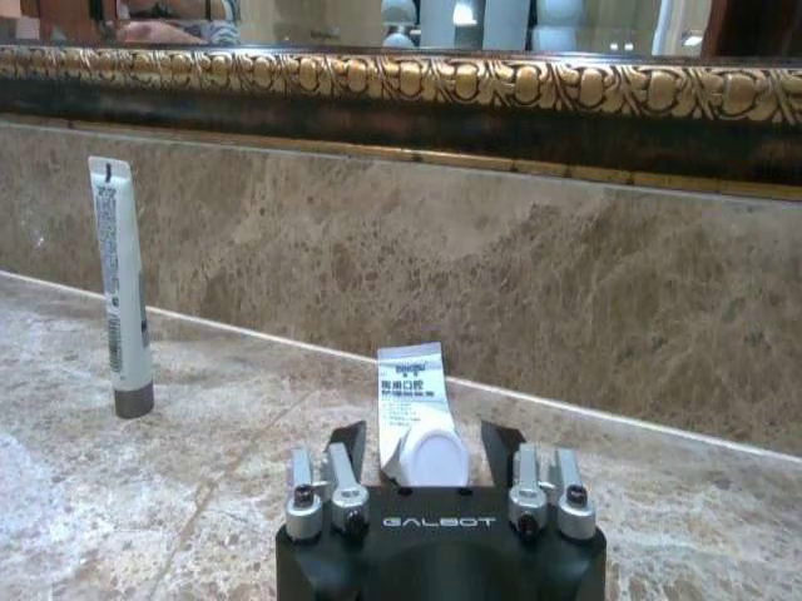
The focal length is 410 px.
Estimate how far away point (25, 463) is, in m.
0.21
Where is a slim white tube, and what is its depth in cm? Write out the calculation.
Location: (119, 286)
Endpoints: (102, 288), (142, 284)
Size in pixels = sqrt((142 - 102)^2 + (288 - 284)^2) = 40 px
Actual size: about 2.2 cm
Distance = focal length * actual size / size in pixels = 410 * 2.2 / 40 = 22.6 cm
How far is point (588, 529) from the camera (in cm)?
11.9
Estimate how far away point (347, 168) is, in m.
0.32
